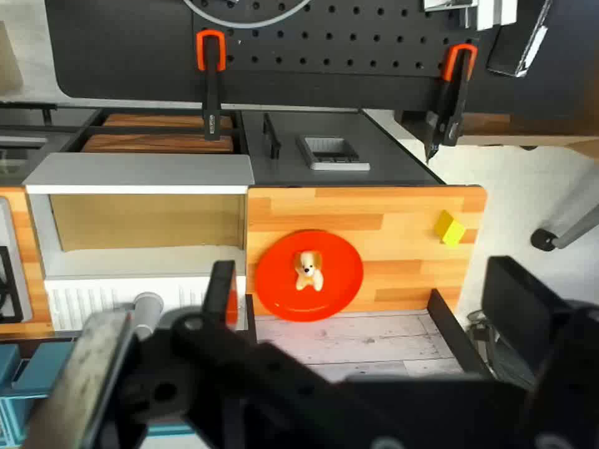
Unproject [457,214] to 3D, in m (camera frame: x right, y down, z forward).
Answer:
(0.259, -0.016, 0.764)

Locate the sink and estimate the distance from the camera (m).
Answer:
[138,172], 0.732 m

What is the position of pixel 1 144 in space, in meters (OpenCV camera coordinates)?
(-0.577, -0.155, 0.869)

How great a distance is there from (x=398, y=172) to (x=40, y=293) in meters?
0.631

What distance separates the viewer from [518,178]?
1338 millimetres

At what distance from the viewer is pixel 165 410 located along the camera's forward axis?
0.364 ft

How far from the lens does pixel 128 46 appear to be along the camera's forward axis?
0.467 metres

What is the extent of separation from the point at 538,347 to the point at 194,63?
44.3cm

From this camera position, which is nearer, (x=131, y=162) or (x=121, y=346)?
(x=121, y=346)

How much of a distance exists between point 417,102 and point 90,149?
1.948ft

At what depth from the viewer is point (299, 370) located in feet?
0.295

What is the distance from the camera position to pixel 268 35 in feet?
1.581

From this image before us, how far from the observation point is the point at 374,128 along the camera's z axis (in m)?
1.047

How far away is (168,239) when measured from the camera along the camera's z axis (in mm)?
831

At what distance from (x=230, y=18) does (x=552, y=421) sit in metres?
0.473

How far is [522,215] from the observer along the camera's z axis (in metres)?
1.398

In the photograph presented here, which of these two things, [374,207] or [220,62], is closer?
[220,62]

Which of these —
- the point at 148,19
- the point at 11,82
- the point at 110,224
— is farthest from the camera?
the point at 11,82
